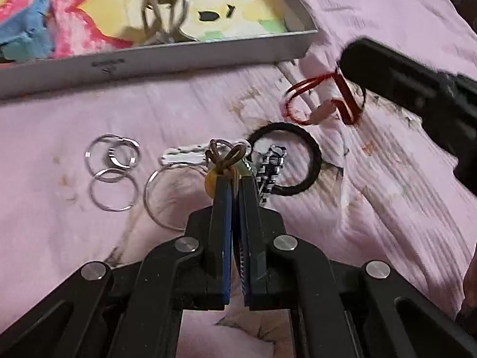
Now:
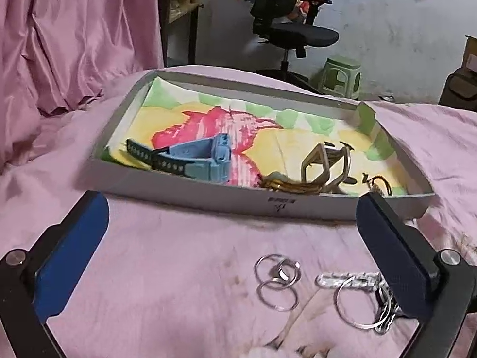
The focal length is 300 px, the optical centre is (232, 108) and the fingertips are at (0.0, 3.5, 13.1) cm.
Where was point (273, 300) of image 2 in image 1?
[107, 198]
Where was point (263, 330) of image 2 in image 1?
[98, 241]
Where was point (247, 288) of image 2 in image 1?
[76, 188]
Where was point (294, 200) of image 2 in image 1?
[122, 59]
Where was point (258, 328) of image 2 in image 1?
[93, 240]
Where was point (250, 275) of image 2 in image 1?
[81, 170]
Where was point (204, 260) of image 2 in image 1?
[32, 161]
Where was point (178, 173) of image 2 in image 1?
out of view
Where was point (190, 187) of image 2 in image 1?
[9, 75]
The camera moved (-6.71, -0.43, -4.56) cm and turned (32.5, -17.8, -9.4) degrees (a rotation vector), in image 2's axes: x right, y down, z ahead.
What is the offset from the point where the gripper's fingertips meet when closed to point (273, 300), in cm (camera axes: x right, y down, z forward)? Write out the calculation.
Match in image 1: (107, 198)
Lens distortion: too large to triangulate
Estimated depth ~ 16.6 cm
Right of the camera ~ 2.6 cm
Down from the camera ~ 12.5 cm
From the fingertips = (right, down, depth) - fingertips = (2.6, 12.5, 16.6) - (0.0, 3.5, 13.1) = (2.6, 9.0, 3.5) cm
Would the fingertips close on that exact spot? no
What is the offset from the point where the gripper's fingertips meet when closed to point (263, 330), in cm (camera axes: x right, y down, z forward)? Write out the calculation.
Match in image 1: (98, 241)
Lens distortion: too large to triangulate
Estimated depth ~ 14.0 cm
Right of the camera ~ 1.8 cm
Down from the camera ~ 13.0 cm
From the fingertips = (right, down, depth) - fingertips = (1.8, 13.0, 14.0) - (0.0, 3.5, 13.1) = (1.8, 9.5, 0.9) cm
Would the fingertips close on that exact spot? no
